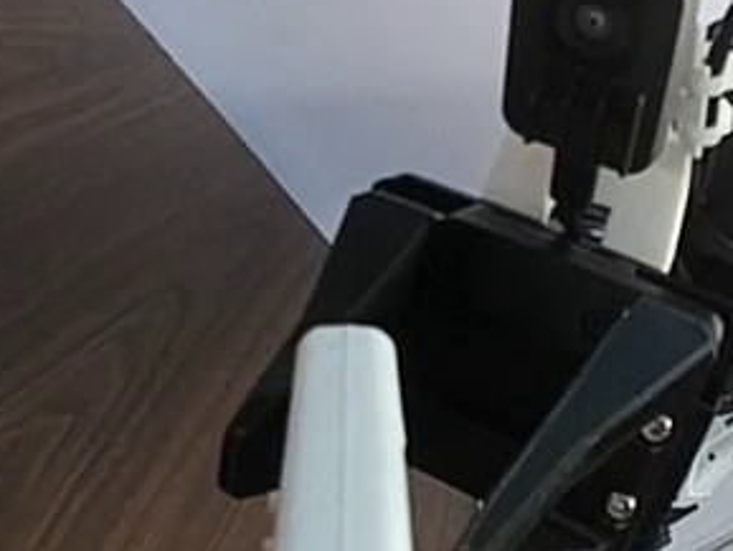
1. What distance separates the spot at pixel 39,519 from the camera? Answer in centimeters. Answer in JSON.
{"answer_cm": 31.1}
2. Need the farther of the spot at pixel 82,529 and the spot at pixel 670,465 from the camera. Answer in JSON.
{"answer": "spot at pixel 82,529"}
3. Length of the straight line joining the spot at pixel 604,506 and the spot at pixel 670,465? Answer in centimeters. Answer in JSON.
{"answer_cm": 2.3}
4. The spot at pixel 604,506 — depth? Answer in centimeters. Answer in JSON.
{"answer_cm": 18.3}
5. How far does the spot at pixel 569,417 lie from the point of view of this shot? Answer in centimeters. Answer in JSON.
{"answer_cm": 15.2}
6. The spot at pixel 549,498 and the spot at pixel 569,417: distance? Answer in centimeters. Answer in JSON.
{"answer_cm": 1.6}
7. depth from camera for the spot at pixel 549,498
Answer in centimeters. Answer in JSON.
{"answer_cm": 14.4}
